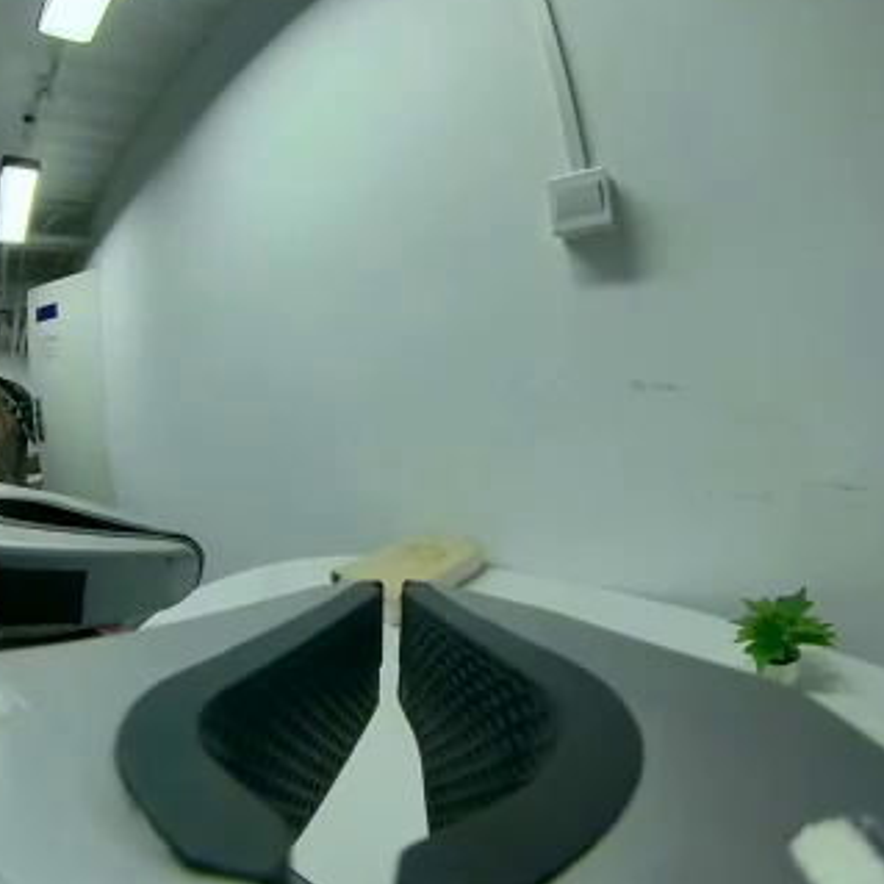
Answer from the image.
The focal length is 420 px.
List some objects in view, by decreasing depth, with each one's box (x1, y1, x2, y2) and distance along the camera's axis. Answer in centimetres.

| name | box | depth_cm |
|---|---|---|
| white cabinet | [28, 272, 114, 504] | 260.5 |
| white wall switch box | [546, 169, 615, 238] | 52.3 |

